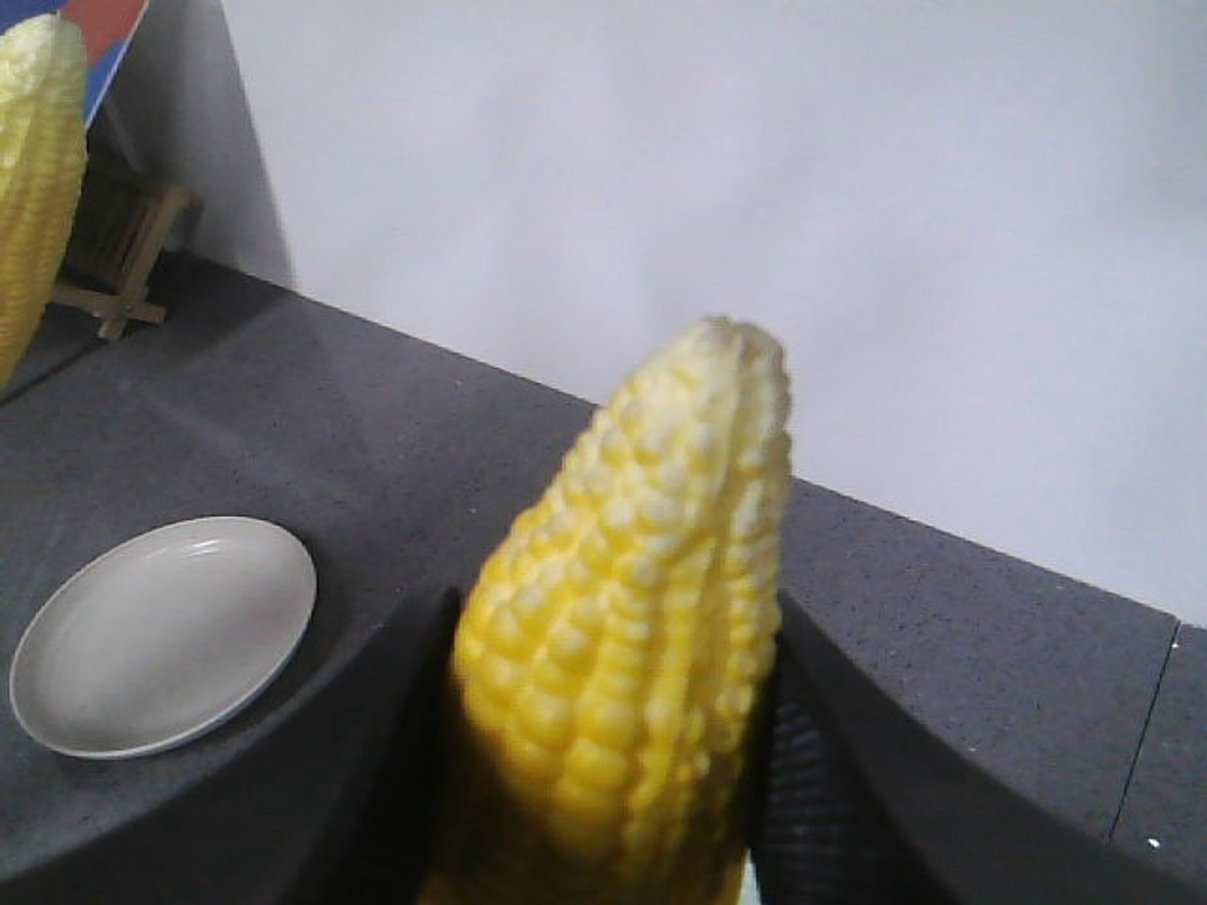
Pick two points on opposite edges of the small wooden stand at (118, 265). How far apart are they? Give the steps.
Physical size ≈ 19.1 cm
Opposite edges: (100, 337), (143, 176)
Apparent size = √((143 − 100)² + (337 − 176)²) = 167 px
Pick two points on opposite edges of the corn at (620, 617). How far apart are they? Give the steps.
Physical size ≈ 3.4 cm
Opposite edges: (468, 597), (773, 637)
Apparent size = √((773 − 468)² + (637 − 597)²) = 308 px
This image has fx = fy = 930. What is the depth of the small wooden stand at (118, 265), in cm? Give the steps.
Depth = focal length × physical size ÷ apparent size = 930 × 19.1 ÷ 167 = 106.4 cm
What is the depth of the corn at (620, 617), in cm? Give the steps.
Depth = focal length × physical size ÷ apparent size = 930 × 3.4 ÷ 308 = 10.3 cm
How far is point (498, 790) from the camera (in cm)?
9.8
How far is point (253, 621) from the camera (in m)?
0.675
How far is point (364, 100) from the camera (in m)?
0.826
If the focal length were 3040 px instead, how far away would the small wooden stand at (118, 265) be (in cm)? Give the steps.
Depth = focal length × physical size ÷ apparent size = 3040 × 19.1 ÷ 167 = 347.7 cm
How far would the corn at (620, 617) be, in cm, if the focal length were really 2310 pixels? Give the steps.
Depth = focal length × physical size ÷ apparent size = 2310 × 3.4 ÷ 308 = 25.5 cm
